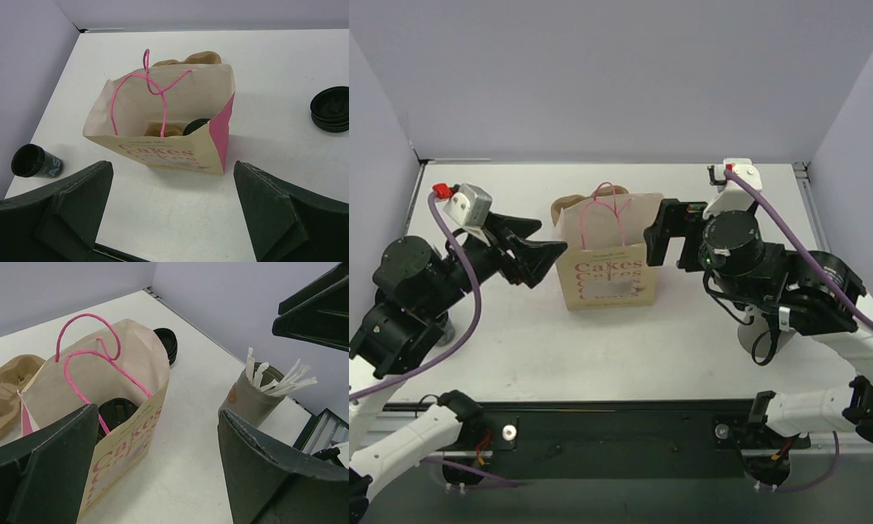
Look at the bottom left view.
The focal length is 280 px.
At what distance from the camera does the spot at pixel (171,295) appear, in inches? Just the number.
39.8
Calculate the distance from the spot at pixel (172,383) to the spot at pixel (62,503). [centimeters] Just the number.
64.2
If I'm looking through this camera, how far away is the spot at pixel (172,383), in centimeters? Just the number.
74.1
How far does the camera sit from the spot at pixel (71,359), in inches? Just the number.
14.5
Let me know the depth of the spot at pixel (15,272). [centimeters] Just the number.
61.4
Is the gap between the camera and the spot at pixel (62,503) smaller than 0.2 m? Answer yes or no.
Yes.
